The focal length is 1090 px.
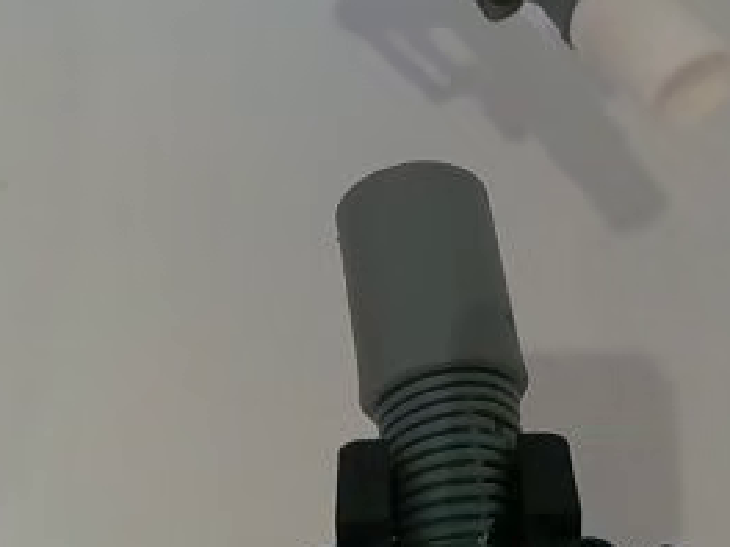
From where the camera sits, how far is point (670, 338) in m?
0.343

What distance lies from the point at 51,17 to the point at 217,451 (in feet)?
0.630

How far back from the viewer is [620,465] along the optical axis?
322mm

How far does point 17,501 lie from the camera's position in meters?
0.320

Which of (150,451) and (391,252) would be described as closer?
(391,252)

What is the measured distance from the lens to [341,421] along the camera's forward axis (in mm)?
331

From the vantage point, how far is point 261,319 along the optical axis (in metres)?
0.350

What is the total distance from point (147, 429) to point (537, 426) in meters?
0.118

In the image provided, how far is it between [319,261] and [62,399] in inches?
3.59

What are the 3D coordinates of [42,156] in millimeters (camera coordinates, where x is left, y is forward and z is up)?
(113, 385, 41)

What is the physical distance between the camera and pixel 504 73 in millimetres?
397

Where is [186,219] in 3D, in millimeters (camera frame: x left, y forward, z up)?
(60, 370, 18)

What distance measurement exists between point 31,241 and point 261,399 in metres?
0.099

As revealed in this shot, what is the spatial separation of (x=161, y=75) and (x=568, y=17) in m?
0.216

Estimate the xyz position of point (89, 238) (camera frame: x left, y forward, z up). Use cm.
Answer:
(9.2, 36.7, 1.2)

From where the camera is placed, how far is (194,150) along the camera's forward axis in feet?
1.258

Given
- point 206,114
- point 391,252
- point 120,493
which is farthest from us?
point 206,114

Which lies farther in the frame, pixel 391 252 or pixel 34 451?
pixel 34 451

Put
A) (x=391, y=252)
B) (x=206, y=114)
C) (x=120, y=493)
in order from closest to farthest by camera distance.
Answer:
(x=391, y=252), (x=120, y=493), (x=206, y=114)

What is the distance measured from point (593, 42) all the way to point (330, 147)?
176 millimetres

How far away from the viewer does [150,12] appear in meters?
0.417

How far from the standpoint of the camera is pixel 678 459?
1.059 ft

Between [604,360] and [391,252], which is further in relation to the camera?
[604,360]
